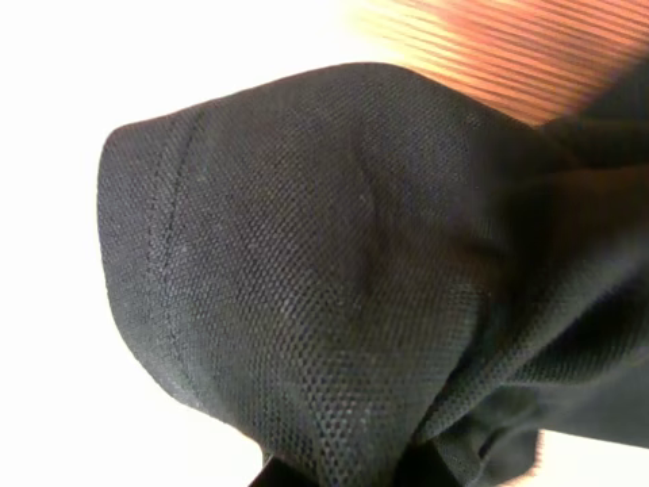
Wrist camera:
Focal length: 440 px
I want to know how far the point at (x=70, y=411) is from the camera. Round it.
9 in
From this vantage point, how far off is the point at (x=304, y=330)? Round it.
3 in
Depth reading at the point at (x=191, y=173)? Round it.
4 in
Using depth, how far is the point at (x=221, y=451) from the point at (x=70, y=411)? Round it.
3 in
